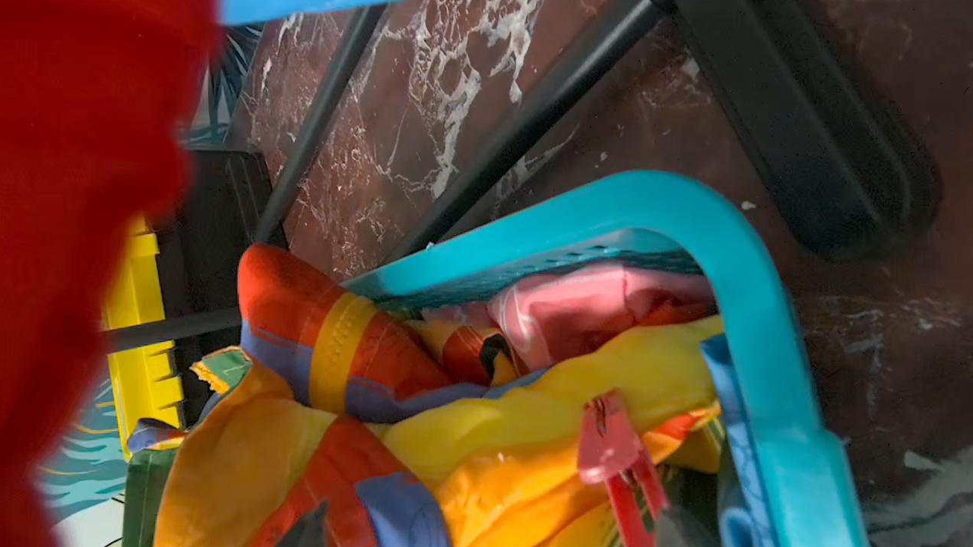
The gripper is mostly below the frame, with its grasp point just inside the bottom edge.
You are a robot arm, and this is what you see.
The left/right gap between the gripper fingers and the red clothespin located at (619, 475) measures 0.031 meters right.
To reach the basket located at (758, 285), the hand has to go right.
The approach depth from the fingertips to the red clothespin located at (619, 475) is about 0.025 meters.
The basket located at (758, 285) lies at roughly 0.113 meters from the camera.
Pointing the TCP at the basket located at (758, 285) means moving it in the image up.
